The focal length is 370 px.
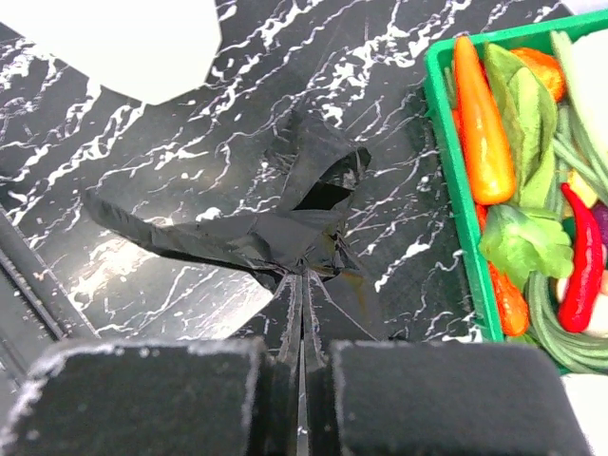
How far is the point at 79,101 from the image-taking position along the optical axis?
0.450 meters

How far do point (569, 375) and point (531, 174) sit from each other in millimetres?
205

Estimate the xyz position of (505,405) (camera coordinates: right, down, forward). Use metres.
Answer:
(0.017, 0.015, 0.032)

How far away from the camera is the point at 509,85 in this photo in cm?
37.9

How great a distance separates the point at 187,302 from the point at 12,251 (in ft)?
0.727

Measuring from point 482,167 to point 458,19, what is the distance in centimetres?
21.9

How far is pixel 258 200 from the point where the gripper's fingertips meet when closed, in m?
0.307

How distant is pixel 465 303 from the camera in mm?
440

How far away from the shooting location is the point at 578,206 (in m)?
0.382

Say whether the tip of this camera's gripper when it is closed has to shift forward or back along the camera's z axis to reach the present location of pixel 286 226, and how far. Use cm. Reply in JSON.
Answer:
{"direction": "forward", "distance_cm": 4.3}

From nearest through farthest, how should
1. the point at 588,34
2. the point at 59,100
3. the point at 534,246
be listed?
the point at 534,246 < the point at 588,34 < the point at 59,100

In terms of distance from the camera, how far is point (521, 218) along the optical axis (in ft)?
1.231

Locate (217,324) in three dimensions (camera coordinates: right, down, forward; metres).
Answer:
(-0.106, 0.108, 0.436)

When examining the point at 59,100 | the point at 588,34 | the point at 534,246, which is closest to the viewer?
the point at 534,246

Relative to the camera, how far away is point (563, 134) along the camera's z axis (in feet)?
1.307

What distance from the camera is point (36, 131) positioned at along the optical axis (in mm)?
448

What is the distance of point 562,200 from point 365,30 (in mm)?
306

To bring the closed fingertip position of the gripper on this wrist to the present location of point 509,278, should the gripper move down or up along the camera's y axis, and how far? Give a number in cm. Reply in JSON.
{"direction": "down", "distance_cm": 3.0}

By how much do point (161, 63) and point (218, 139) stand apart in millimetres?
118

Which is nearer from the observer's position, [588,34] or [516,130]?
[516,130]

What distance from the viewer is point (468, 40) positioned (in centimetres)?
38.4

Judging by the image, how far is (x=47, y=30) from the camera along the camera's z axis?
0.454 meters

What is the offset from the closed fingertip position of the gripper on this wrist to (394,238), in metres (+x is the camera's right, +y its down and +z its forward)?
(0.105, -0.011, 0.295)

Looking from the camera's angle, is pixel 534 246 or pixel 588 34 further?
pixel 588 34

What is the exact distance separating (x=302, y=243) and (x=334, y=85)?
33.1 cm

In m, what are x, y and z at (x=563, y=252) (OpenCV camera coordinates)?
(0.250, 0.020, 0.359)
